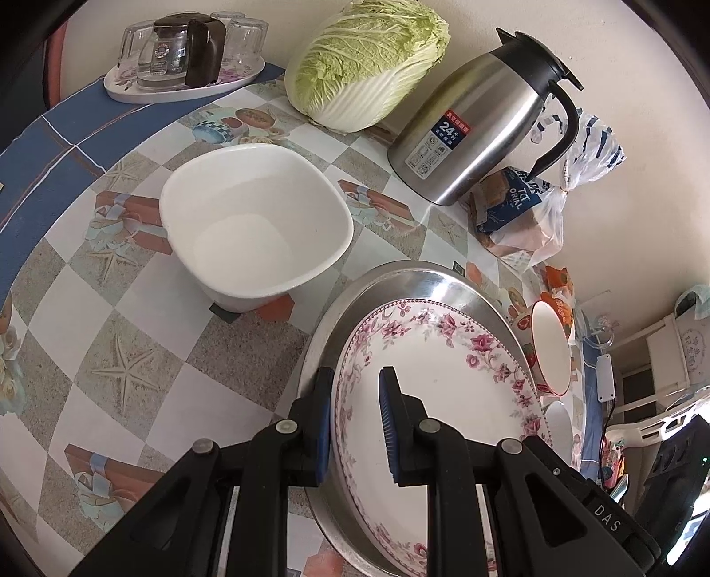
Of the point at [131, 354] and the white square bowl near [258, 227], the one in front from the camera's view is the point at [131, 354].
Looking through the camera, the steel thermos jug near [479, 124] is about 23.6 cm away.
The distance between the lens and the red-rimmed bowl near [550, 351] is 24.5 cm.
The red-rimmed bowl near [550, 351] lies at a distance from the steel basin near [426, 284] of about 18.7 cm.
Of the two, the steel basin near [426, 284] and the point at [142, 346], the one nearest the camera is the point at [142, 346].
